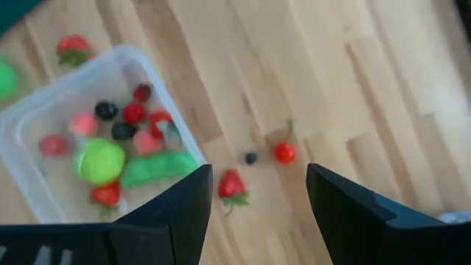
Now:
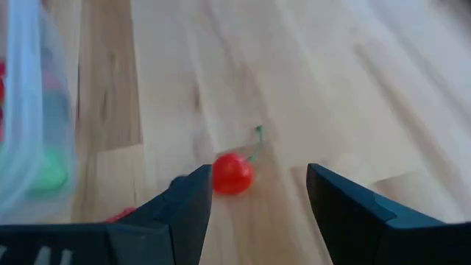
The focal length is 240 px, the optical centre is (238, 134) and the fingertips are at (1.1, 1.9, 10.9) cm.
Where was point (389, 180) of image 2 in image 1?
[355, 140]
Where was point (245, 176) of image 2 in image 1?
[290, 156]
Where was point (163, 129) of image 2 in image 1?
[231, 125]
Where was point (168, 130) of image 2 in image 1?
[235, 126]
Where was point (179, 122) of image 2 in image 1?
[239, 120]
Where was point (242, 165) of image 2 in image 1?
[289, 149]
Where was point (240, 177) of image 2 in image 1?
[288, 157]
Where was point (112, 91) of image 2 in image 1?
[195, 105]
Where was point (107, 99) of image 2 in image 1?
[194, 111]
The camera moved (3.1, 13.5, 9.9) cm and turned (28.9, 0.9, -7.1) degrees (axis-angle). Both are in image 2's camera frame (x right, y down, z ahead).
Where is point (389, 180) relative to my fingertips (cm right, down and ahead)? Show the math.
Same point in image 1: (355, 140)
Lens distortion: small
Corrected for the turn = (355, 140) rotated by (-28.9, -0.9, 7.1) degrees = (360, 292)
Disparity in y = 292 - 180 = 112 px
Pixels from centre = 292 - 134 = 158 px
Depth = (focal length × move down - pixels from centre × move ahead) / disparity = (240 × 13.5 - 158 × 9.9) / 112 = (3240 - 1564.2) / 112 = 1675.8 / 112 = 15.0 cm
Right of the camera = (x - centre x) × depth / focal length = (389 - 238) × 15.0 / 240 = 9.4 cm
Down from the camera = (y - centre y) × depth / focal length = (180 - 134) × 15.0 / 240 = 2.9 cm
Offset = (right, down, depth) - fingertips = (9.4, 2.9, 15.0) - (1.1, 1.9, 10.9) = (8.3, 1.0, 4.1) cm
Would the fingertips close on that exact spot? no
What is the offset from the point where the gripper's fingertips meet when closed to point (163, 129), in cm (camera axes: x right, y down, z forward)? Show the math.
Same point in image 1: (231, 125)
Lens distortion: small
Corrected for the turn = (231, 125) rotated by (-28.9, -0.9, 7.1) degrees = (219, 253)
Disparity in y = 253 - 129 = 124 px
Pixels from centre = 253 - 134 = 119 px
Depth = (focal length × move down - pixels from centre × move ahead) / disparity = (240 × 13.5 - 119 × 9.9) / 124 = (3240 - 1178.1) / 124 = 2061.9 / 124 = 16.6 cm
Right of the camera = (x - centre x) × depth / focal length = (163 - 238) × 16.6 / 240 = -5.2 cm
Down from the camera = (y - centre y) × depth / focal length = (129 - 134) × 16.6 / 240 = -0.3 cm
Offset = (right, down, depth) - fingertips = (-5.2, -0.3, 16.6) - (1.1, 1.9, 10.9) = (-6.3, -2.2, 5.7) cm
Would the fingertips close on that exact spot? no
